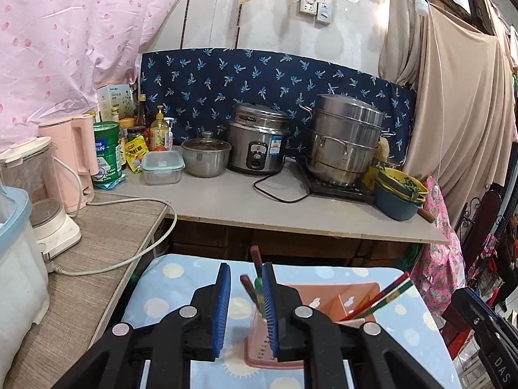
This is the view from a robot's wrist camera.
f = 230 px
Sliding the steel pot @ column 205, row 155 over to the pink perforated utensil basket @ column 337, row 302 would move it in the image in this vertical direction: down.
Left/right direction to push the steel pot @ column 205, row 155 to the pink perforated utensil basket @ column 337, row 302: right.
Camera depth of the pink perforated utensil basket @ column 337, row 302 relative to the steel pot @ column 205, row 155: closer.
